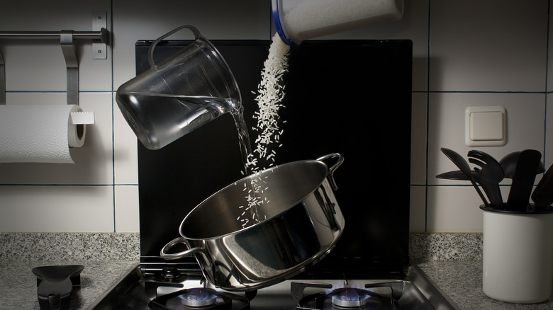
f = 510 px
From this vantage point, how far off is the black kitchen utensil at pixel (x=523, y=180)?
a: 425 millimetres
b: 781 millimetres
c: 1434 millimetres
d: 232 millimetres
b
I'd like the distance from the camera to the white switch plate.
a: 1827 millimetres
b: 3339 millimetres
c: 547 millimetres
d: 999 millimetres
d
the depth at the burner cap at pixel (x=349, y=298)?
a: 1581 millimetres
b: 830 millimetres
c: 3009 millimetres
b
